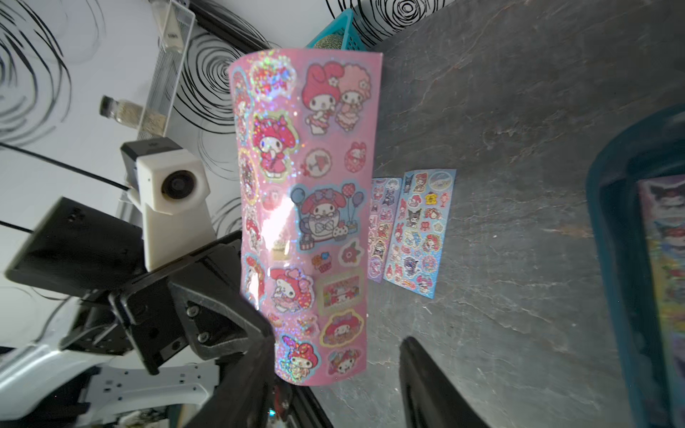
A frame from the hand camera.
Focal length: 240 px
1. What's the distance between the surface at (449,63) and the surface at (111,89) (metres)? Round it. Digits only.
0.75
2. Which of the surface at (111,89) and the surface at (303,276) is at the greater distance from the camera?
surface at (111,89)
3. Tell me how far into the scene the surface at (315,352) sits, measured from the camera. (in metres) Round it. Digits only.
0.12
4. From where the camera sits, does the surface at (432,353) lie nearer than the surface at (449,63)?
yes
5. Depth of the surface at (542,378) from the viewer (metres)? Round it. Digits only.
0.22
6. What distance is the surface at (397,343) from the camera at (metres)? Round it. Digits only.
0.35
